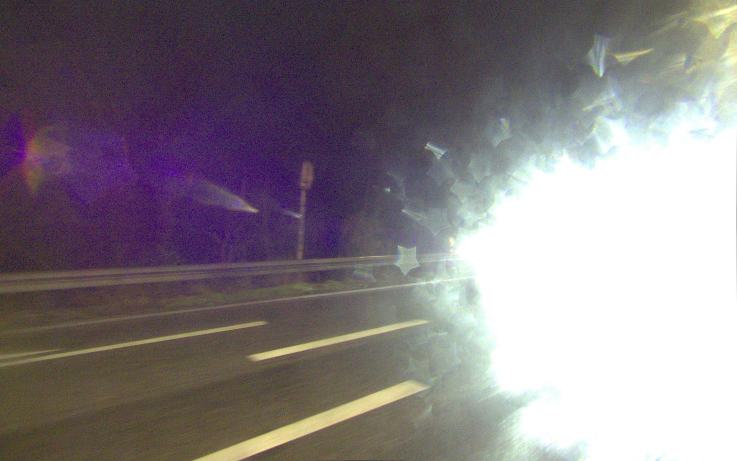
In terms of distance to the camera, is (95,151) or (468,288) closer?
(468,288)

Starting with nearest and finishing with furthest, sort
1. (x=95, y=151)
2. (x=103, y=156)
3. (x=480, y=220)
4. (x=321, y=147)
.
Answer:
(x=95, y=151) → (x=103, y=156) → (x=321, y=147) → (x=480, y=220)

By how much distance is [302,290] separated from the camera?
8952mm

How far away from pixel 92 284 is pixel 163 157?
40.1 feet

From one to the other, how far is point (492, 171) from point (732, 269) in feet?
46.5

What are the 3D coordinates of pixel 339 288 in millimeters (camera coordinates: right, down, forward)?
(-607, 1510, 9541)

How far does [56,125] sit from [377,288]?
35.9 feet

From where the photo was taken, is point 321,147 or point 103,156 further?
point 321,147

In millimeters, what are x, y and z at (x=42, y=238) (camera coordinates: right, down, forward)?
(-8271, 300, 9810)

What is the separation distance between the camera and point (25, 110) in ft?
35.5

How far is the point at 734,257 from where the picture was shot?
15288mm

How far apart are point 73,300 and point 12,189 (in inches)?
352

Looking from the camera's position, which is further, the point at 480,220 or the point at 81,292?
the point at 480,220

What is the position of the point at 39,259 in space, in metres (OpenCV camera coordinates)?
(-9.70, 0.95, 11.41)

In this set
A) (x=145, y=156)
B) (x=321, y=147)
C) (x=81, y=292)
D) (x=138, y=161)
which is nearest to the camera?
(x=81, y=292)

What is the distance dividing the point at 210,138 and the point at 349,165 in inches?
319

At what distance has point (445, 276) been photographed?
480 inches

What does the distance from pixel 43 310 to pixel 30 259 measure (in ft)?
21.2

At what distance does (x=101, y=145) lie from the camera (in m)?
13.6

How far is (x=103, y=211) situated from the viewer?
1135 centimetres

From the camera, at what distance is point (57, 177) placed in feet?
41.6

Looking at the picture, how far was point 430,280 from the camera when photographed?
11.6m

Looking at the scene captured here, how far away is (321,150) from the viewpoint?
2116cm
